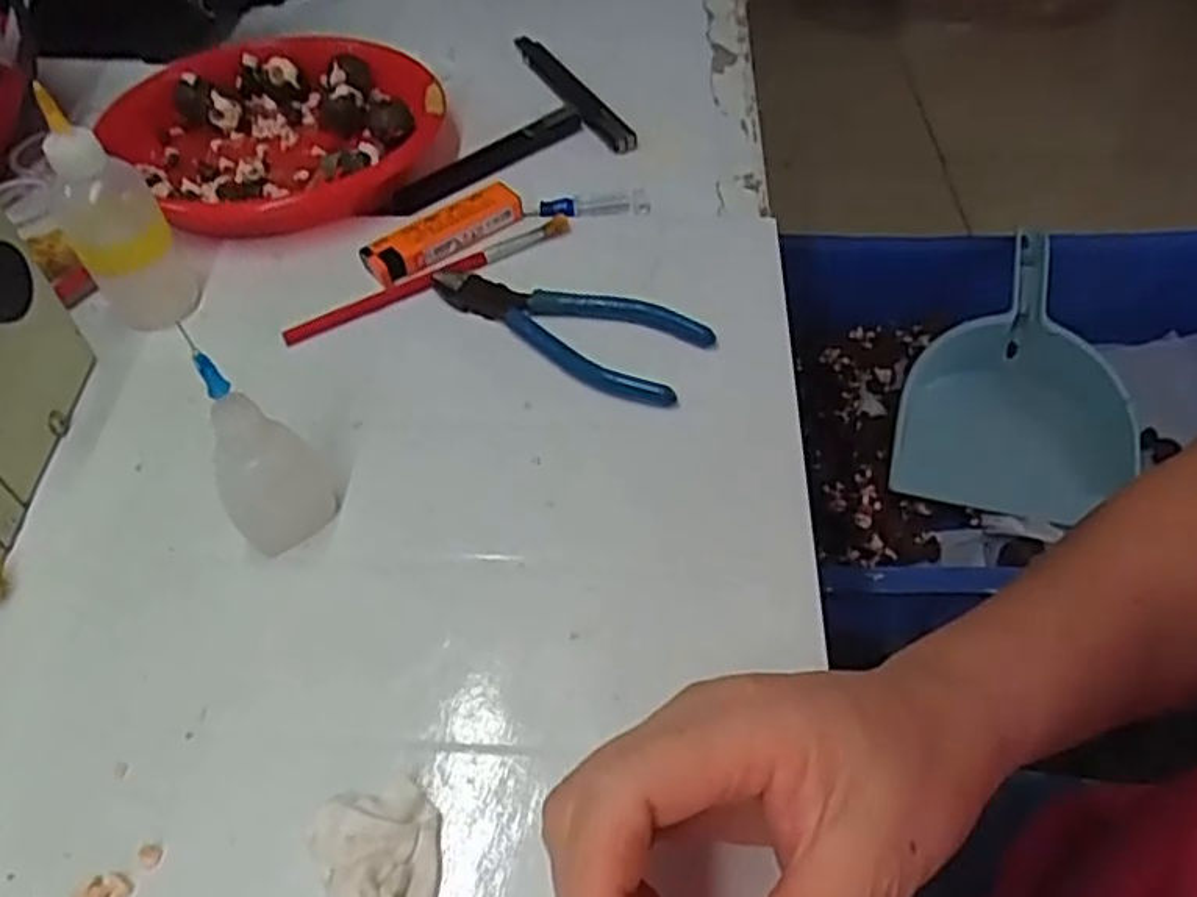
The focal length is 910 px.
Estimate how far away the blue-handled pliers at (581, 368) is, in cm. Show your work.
Edge pixels: (434, 275), (715, 345)
Actual size parallel to the image plane ≈ 12.4 cm
Size in pixels = sqrt((715 - 434)^2 + (345 - 275)^2) = 290 px
Depth = focal length * actual size / size in pixels = 910 * 12.4 / 290 = 38.9 cm
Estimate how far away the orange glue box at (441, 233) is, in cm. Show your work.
Edge pixels: (365, 269), (518, 193)
Actual size parallel to the image plane ≈ 8.1 cm
Size in pixels = sqrt((518 - 365)^2 + (269 - 193)^2) = 171 px
Depth = focal length * actual size / size in pixels = 910 * 8.1 / 171 = 43.1 cm
